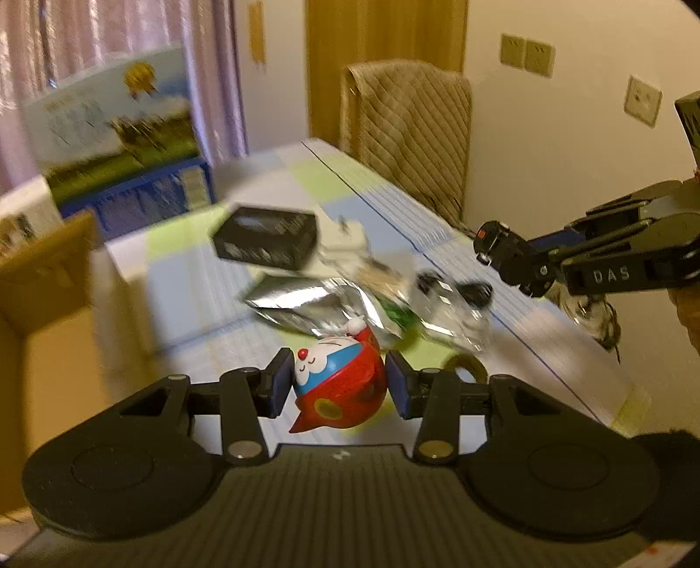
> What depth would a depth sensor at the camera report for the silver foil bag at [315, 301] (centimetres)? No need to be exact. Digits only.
33
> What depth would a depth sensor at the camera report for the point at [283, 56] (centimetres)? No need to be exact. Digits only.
72
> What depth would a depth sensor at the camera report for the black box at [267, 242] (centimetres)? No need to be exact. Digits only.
39
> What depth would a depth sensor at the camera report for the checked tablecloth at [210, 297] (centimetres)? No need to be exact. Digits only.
38
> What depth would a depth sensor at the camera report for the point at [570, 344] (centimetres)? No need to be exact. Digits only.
31
